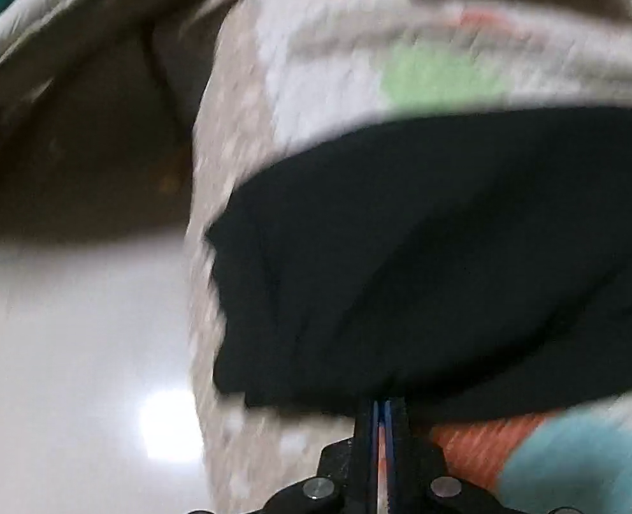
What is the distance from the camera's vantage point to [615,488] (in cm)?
11.4

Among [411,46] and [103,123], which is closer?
[411,46]

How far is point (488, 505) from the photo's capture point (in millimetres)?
60

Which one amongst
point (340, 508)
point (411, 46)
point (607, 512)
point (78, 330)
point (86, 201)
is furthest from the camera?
point (86, 201)

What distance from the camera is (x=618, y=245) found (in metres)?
0.155

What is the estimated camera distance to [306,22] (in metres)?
0.286

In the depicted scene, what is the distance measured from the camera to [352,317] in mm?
154

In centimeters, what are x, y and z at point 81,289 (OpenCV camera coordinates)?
(-40.6, 4.1, 58.7)

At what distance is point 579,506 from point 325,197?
18.4cm

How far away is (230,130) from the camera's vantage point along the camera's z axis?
0.254 m

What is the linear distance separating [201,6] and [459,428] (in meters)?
0.450

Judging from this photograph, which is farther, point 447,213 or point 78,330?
point 78,330

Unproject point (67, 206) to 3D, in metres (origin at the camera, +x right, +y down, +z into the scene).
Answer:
(-0.506, -0.115, 0.676)

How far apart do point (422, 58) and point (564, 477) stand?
0.274 meters

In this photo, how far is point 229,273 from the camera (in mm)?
187

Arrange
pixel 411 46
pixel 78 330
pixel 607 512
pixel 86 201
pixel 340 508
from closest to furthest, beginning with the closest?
pixel 340 508, pixel 607 512, pixel 411 46, pixel 78 330, pixel 86 201

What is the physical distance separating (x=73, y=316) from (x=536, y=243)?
66.0 cm

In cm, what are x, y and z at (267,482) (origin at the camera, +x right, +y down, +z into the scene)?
(-2.5, 10.0, 15.5)

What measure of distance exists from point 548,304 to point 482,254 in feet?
0.123

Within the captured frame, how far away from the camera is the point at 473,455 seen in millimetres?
134

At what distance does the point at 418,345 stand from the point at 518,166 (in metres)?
0.105

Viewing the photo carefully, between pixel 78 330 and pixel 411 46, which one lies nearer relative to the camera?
pixel 411 46

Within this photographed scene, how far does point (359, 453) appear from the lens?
0.089 m
